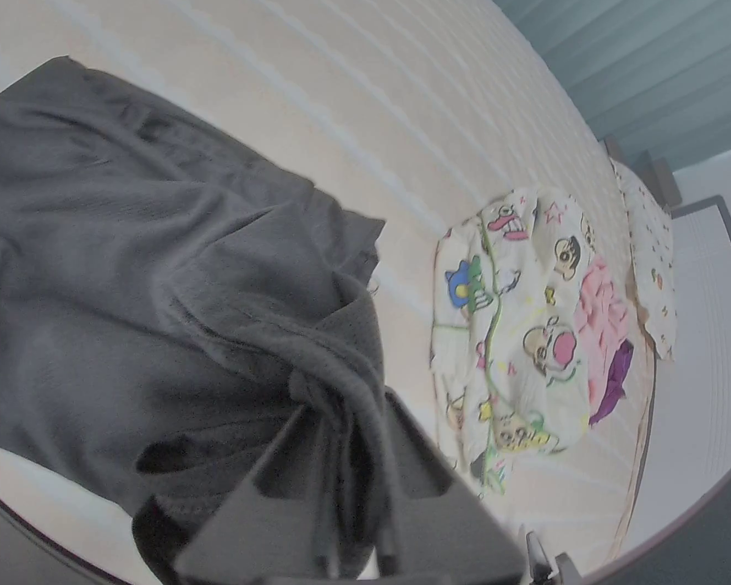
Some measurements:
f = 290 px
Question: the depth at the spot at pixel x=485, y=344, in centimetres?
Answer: 22.7 centimetres or so.

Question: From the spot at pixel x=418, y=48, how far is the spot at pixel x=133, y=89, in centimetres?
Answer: Roughly 34.9 centimetres in a straight line.

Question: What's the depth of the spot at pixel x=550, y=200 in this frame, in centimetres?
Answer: About 26.1 centimetres.

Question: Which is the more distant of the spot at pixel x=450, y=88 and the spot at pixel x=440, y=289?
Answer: Looks like the spot at pixel x=450, y=88.

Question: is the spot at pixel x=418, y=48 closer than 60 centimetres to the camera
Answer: Yes.

